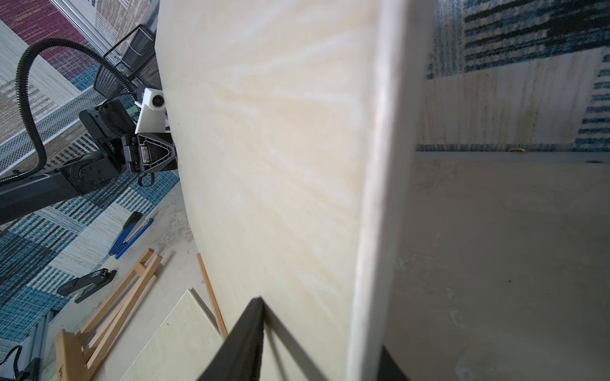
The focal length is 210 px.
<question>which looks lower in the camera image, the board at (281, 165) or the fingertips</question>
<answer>the fingertips</answer>
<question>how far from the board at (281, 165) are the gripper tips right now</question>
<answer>6.9 centimeters</answer>
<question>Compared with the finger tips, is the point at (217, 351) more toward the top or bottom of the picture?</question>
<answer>bottom</answer>
